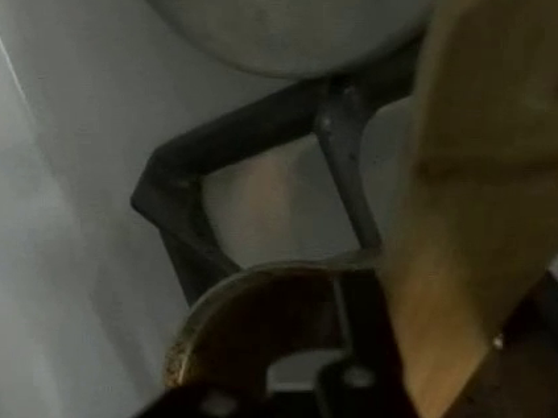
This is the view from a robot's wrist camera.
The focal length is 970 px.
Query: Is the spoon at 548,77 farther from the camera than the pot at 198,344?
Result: No
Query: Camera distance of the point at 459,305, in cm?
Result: 15.2 cm
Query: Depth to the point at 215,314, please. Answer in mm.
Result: 299 mm
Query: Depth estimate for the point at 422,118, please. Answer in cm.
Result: 11.4 cm
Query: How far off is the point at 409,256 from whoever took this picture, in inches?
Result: 5.5 in
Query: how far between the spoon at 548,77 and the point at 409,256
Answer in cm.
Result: 4.1 cm
